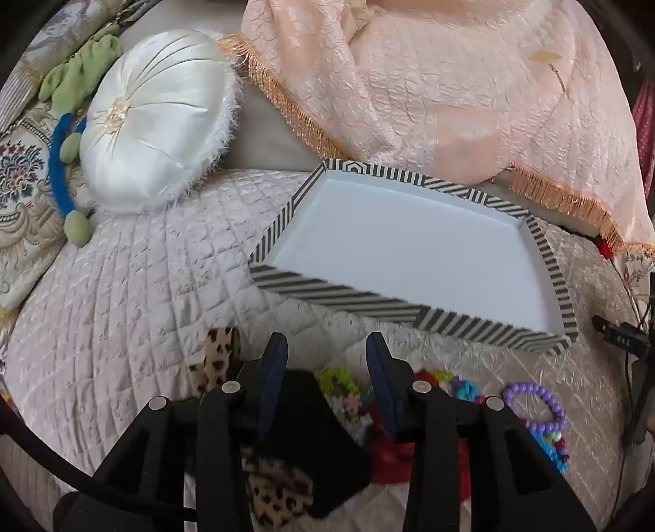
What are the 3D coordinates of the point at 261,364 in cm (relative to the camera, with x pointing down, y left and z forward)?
(3.4, 2.5, 9.0)

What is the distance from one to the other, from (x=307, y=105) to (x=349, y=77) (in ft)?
0.32

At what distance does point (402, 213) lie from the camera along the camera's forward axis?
312 millimetres

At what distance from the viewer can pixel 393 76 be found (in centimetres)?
28.3

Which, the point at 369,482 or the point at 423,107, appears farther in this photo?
the point at 423,107

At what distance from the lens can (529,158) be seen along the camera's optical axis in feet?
0.90

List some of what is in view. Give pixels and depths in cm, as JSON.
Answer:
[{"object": "tray", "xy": [393, 250], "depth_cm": 26.7}]

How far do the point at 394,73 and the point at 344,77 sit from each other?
0.274ft

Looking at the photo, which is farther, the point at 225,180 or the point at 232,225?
the point at 225,180

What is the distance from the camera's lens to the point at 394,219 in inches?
11.92

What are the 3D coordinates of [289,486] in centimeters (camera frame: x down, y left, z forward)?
(10.5, 1.9, 9.1)

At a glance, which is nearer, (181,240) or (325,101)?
(181,240)

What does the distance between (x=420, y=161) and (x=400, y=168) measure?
33 millimetres

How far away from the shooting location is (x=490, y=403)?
63mm

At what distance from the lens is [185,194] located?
337 mm

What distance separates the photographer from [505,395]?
155 millimetres

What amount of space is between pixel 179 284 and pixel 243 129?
33.4cm

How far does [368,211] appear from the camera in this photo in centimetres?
31.3
